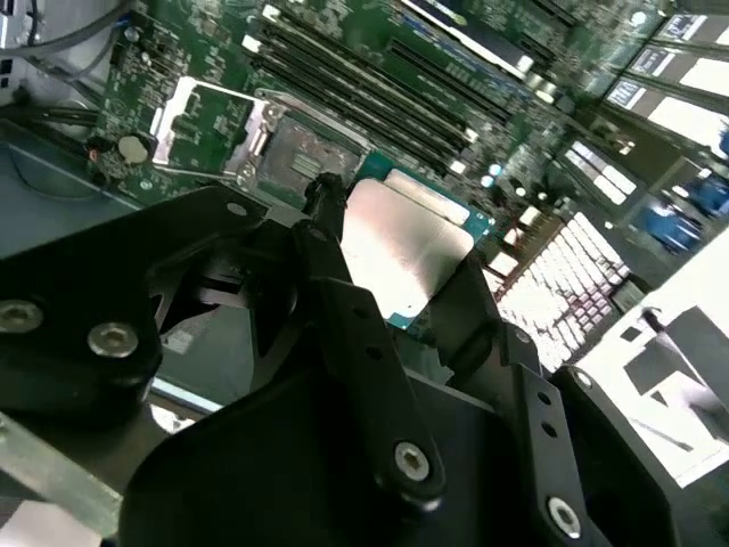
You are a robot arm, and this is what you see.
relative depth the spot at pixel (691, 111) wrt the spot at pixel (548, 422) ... 123 mm.
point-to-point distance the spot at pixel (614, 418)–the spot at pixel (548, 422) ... 25 mm.
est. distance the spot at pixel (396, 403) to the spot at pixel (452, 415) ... 19 mm.
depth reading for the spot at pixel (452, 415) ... 86 mm.
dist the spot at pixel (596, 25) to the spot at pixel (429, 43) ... 98 mm.
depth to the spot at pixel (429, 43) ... 275 mm.
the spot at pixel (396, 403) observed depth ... 72 mm.
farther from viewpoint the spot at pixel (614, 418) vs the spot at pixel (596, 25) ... The spot at pixel (596, 25).
